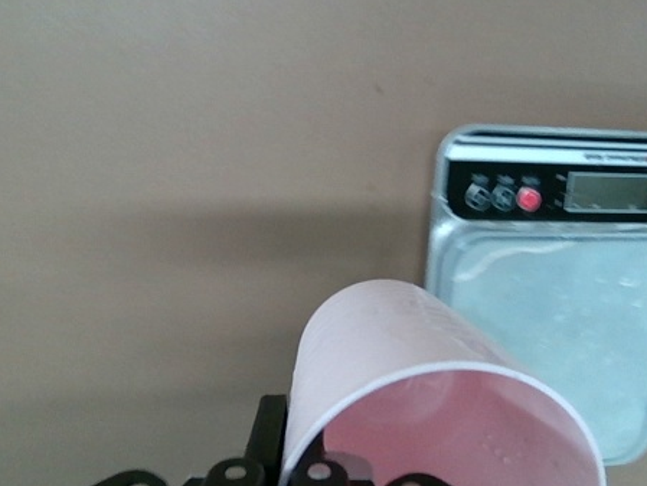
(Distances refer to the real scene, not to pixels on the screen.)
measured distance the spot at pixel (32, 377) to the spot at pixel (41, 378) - 0.5 centimeters
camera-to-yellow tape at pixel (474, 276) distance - Not in view
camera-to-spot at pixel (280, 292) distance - 31.5 centimeters
